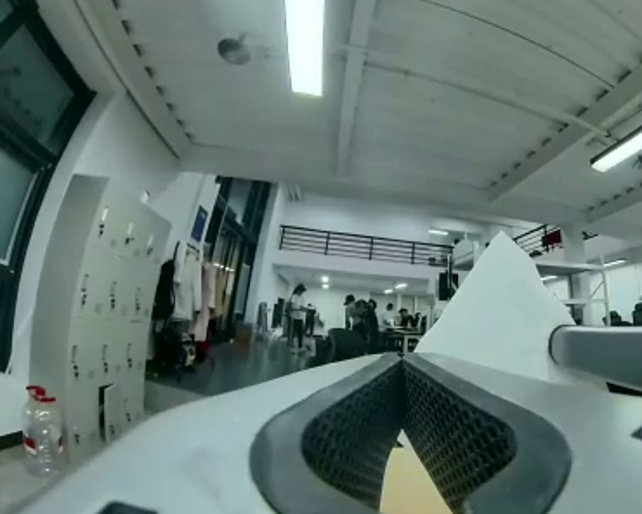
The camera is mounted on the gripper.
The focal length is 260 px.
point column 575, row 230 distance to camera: 257 cm.
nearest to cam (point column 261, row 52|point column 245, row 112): Point column 261, row 52.
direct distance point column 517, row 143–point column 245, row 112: 255 cm.
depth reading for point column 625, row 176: 162 cm.
